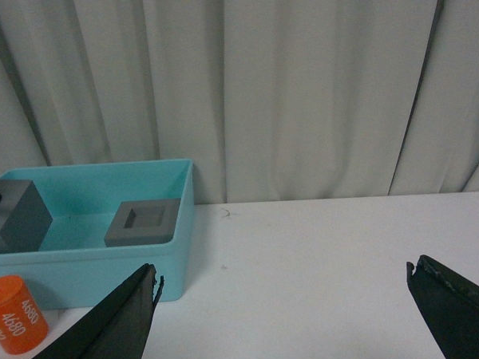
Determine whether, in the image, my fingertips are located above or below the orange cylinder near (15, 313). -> In the image, the fingertips are above the orange cylinder near (15, 313).
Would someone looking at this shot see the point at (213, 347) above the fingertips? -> No.
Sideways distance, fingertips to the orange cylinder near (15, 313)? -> Approximately 9.9 inches left.
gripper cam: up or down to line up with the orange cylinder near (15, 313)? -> It has to go down to point at the orange cylinder near (15, 313).
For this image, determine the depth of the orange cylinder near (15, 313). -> It's about 13.1 inches away.
